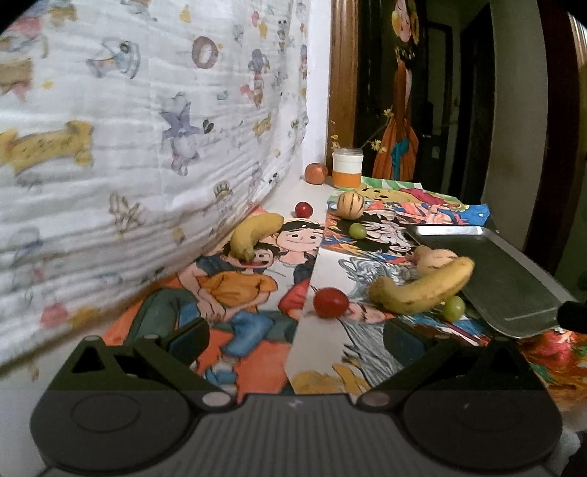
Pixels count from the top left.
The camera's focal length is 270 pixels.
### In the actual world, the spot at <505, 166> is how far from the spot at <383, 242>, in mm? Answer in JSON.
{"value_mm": 1419}

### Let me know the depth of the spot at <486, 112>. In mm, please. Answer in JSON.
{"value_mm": 1629}

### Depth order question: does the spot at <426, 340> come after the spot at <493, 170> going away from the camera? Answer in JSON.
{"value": false}

